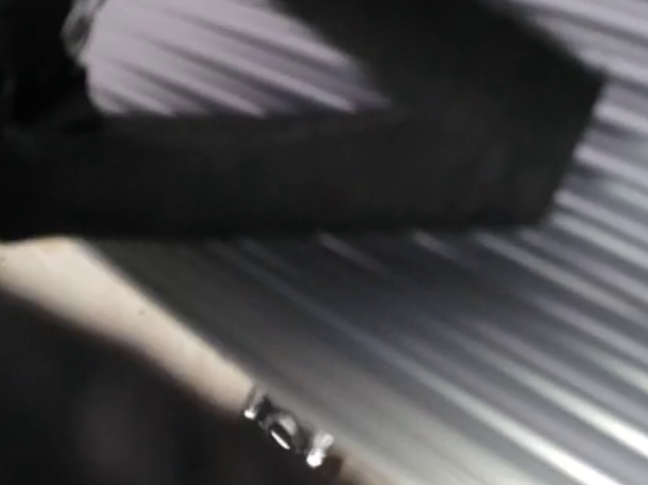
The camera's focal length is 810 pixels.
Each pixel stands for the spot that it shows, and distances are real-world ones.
- spatial distance pixel (406, 193) to pixel (59, 209): 4 centimeters
- measured depth of pixel (59, 209): 9 centimeters
- pixel (217, 139) camera distance: 8 centimeters
- depth at pixel (71, 78): 10 centimeters
- distance camera to pixel (231, 160): 8 centimeters
